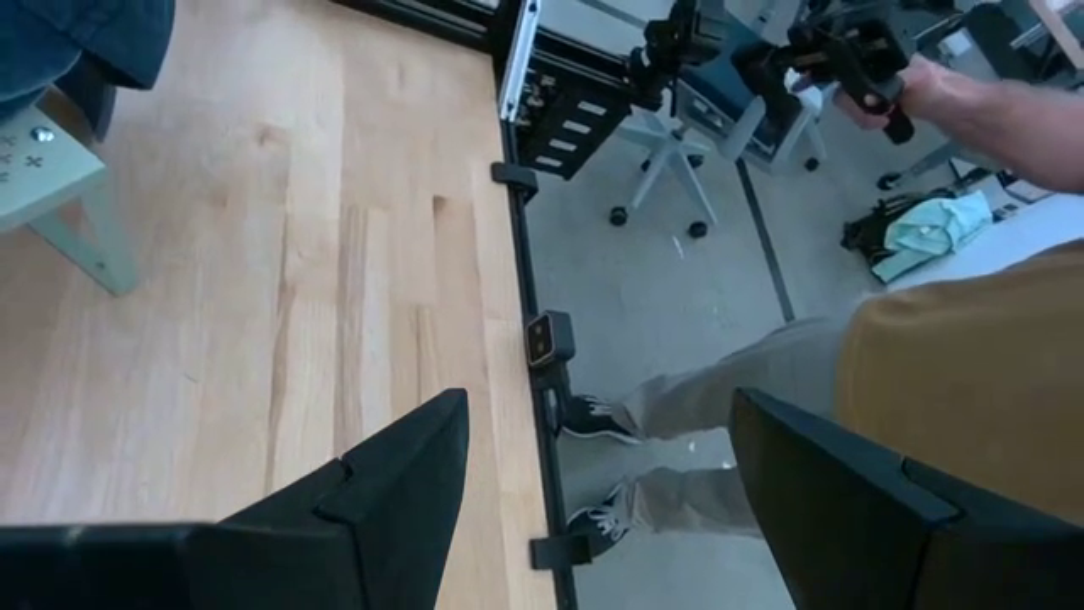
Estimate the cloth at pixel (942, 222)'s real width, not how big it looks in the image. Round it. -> I'd estimate 0.3 metres.
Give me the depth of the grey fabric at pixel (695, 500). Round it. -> About 1.1 metres from the camera.
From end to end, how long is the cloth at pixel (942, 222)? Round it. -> It measures roughly 0.5 metres.
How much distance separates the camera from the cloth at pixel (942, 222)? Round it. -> About 2.5 metres from the camera.
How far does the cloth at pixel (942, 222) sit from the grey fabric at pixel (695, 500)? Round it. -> About 2.2 metres apart.
